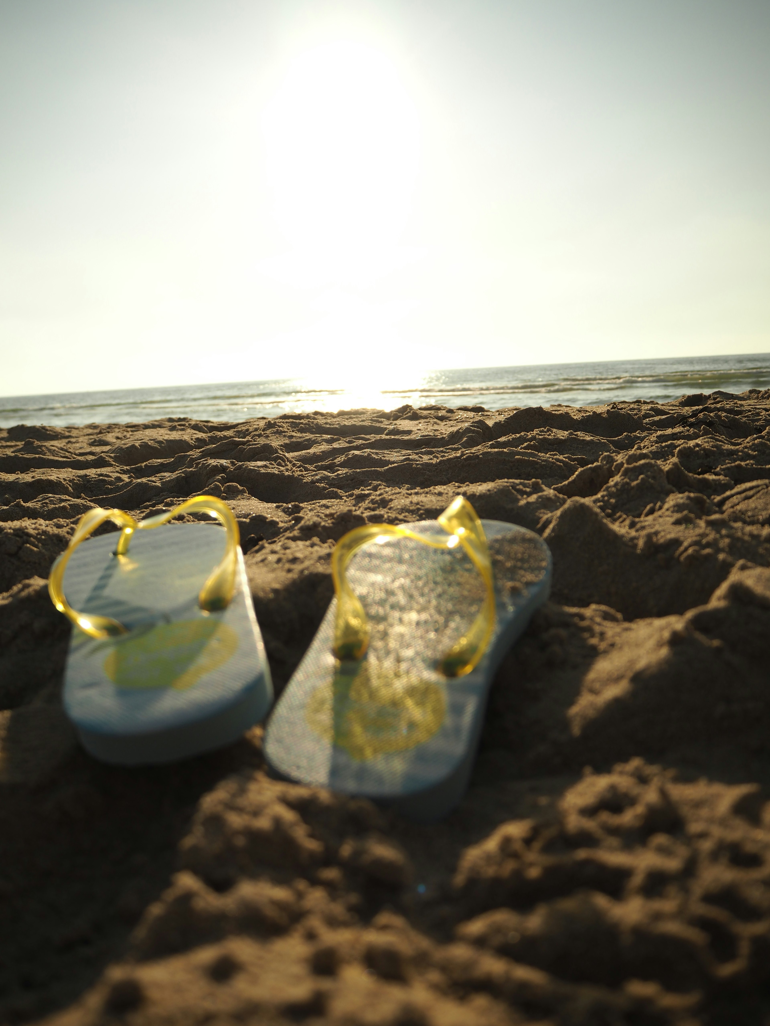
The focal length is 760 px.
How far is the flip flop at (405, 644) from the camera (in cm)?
29.6
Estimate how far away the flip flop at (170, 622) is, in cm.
30.5
